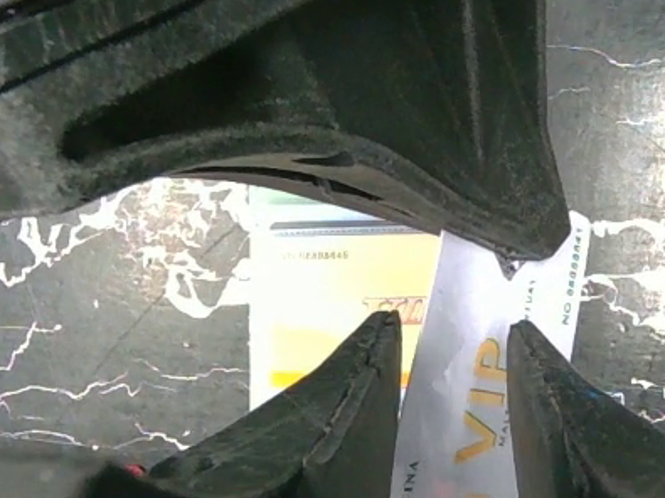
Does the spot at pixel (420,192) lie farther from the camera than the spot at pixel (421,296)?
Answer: No.
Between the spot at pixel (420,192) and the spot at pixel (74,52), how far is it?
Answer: 62 millimeters.
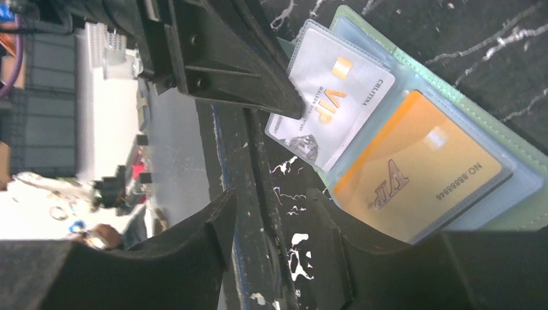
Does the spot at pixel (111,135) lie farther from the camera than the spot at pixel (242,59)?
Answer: Yes.
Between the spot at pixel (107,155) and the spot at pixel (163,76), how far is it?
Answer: 2203 millimeters.
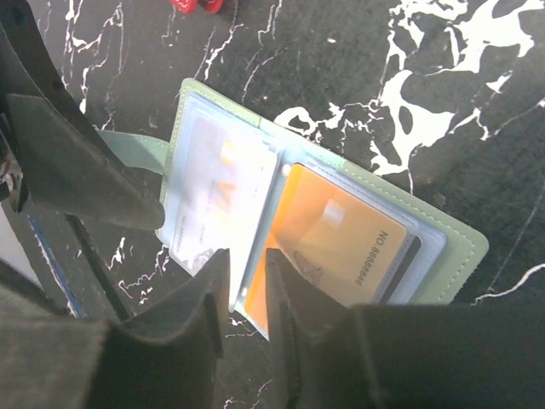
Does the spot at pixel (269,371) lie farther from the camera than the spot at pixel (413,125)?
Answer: Yes.
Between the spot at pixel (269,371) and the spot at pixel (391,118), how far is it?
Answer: 146 millimeters.
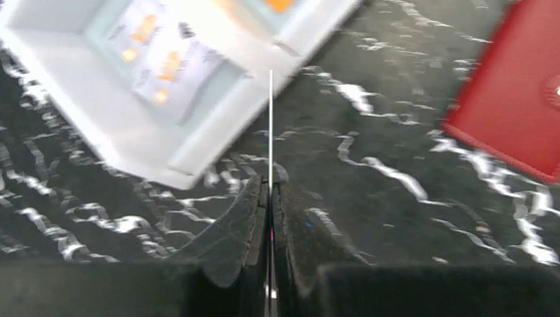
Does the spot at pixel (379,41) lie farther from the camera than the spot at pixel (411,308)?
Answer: Yes.
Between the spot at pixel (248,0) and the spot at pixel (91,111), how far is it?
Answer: 139 millimeters.
